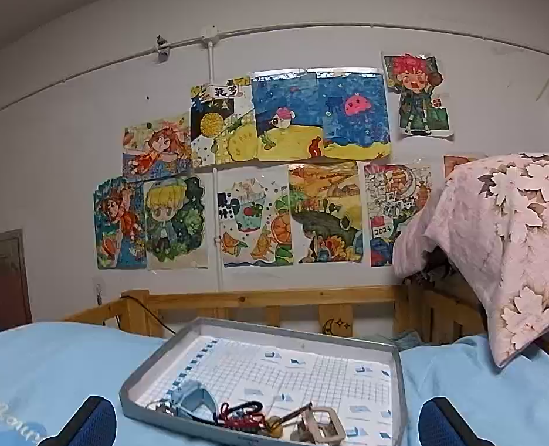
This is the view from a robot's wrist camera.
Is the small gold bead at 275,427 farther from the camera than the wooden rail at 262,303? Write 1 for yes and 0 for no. 0
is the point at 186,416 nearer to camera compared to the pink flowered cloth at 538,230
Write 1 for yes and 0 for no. 1
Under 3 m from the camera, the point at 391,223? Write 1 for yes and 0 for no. 1
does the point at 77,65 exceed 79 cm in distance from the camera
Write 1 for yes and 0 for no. 1
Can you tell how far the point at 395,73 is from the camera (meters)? 1.286 m.
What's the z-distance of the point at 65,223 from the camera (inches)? It's about 55.9 in away.
